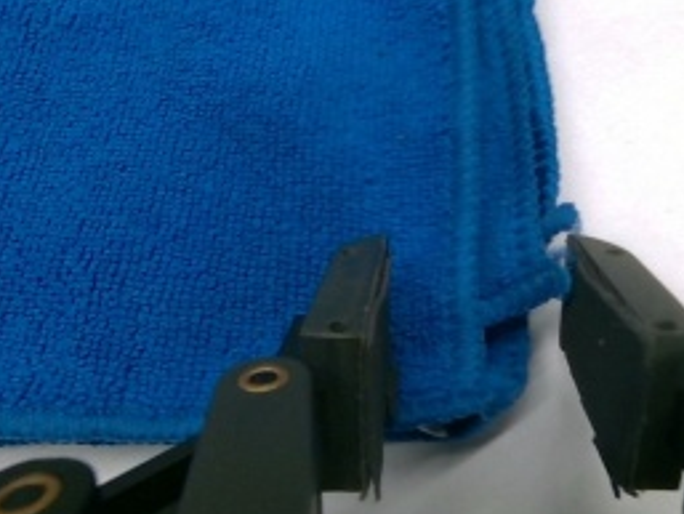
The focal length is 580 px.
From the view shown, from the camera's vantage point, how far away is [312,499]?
0.05m

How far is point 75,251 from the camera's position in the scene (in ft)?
0.35

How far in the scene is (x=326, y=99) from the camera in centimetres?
12.9

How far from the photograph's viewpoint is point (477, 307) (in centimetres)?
9.3

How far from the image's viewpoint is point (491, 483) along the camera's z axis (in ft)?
0.35

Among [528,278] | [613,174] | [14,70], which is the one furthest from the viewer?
[14,70]

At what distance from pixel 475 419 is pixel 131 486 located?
6.5 cm

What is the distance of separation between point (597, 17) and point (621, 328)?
0.339 ft

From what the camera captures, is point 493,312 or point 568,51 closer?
point 493,312

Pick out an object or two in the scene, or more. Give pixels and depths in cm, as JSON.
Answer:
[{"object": "cloth", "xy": [161, 158], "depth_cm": 11.4}]

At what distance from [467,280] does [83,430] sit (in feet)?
0.21

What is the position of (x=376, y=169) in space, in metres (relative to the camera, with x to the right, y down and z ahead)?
(0.007, -0.016, 0.108)

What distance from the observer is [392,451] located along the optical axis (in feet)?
0.36

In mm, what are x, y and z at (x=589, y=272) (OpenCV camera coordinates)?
(37, 2, 82)

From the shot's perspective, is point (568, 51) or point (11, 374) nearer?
point (11, 374)

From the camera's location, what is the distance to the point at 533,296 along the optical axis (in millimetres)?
90

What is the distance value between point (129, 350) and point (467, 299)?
0.185 feet

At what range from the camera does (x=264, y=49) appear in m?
0.14
